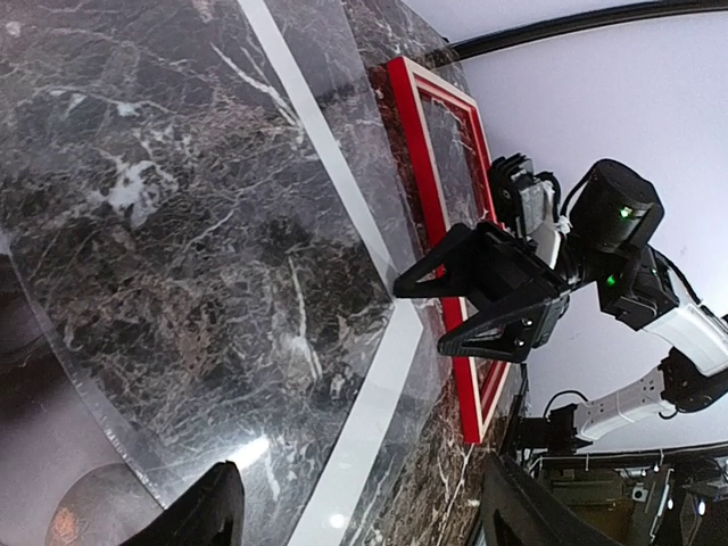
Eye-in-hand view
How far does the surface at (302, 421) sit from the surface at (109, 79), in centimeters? About 19.1 cm apart.
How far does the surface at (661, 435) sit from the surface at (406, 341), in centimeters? About 87.4 cm apart.
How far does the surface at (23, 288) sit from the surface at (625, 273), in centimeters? About 40.0 cm apart.
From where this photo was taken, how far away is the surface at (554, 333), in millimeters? 801 mm, roughly.
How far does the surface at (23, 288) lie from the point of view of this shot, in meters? Estimated at 0.094 m.
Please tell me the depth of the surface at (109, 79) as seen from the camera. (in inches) The camera is 4.9 in from the surface at (109, 79).
